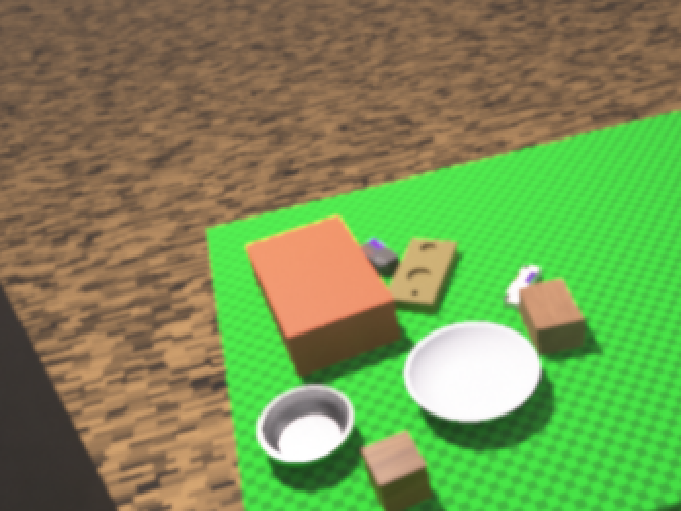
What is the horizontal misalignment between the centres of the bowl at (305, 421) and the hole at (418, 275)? 24cm
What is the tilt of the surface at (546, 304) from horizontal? 0 deg
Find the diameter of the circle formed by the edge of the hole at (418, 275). 3cm
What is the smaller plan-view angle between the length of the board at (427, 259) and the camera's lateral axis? 69 deg
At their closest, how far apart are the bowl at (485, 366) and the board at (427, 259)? 6cm
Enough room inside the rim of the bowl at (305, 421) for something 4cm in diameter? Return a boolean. true
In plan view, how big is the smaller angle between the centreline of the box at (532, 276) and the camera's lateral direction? 57 deg
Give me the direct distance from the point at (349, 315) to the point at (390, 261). 14cm
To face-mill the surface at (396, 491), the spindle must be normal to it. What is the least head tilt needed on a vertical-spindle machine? 89 deg
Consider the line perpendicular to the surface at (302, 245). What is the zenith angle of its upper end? 0 deg
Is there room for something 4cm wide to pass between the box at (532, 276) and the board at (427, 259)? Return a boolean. true
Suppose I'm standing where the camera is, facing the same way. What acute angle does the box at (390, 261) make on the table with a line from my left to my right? 57 deg
